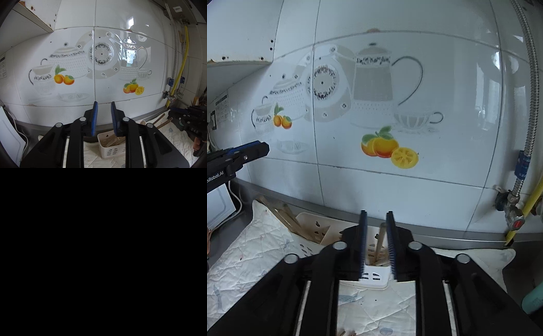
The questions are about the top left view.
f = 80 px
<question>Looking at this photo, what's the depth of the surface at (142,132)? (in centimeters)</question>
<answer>Depth: 6.6 cm.</answer>
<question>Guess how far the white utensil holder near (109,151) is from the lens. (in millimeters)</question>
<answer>Roughly 192 mm.</answer>
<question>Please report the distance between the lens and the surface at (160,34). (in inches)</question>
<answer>I'd estimate 9.6 in.</answer>
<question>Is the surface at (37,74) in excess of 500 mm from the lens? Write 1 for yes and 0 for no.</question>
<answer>0</answer>
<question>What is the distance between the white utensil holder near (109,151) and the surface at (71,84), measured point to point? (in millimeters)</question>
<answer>Straight line: 253 mm.</answer>
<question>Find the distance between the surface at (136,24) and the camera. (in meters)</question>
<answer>I'd estimate 0.211 m.</answer>
